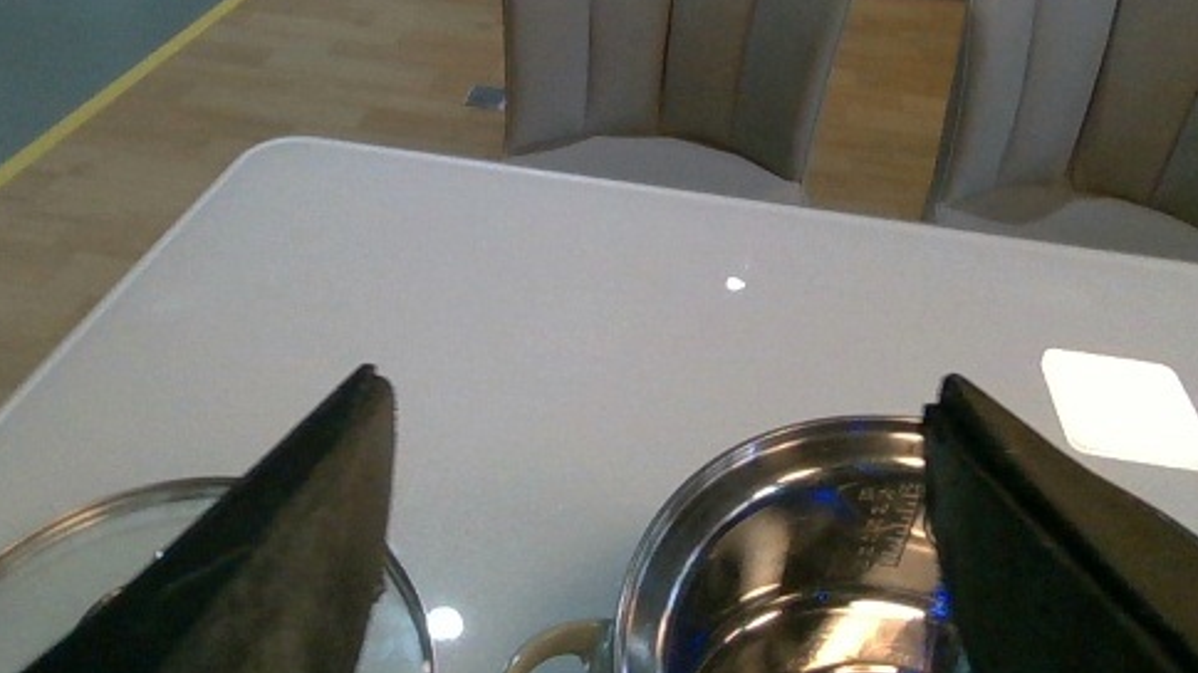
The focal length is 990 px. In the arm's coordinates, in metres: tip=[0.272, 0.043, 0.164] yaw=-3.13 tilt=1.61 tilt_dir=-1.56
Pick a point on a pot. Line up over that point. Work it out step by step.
Pot: pixel (813, 624)
Where the gripper would land: below the image
Gap right in the image ≈ 0.110 m
Gap up in the image ≈ 0.189 m
Image right, in the arm's axes = (cos(yaw), sin(yaw)) = (cos(-3.13), sin(-3.13)) = (-1.000, -0.012)
Image up, in the arm's axes = (-sin(yaw), cos(yaw)) = (0.012, -1.000)
Move = gap right × image right + gap up × image up = 0.110 × (-1.000, -0.012) + 0.189 × (0.012, -1.000) = (-0.108, -0.190) m
Goal = tip + move = (0.272, 0.043) + (-0.108, -0.190) = (0.164, -0.147) m
Length of the move = √((-0.108)² + (-0.190)²) = 0.219 m
Already lined up (within 0.02 m)? 0.219 ≥ 0.02, so no
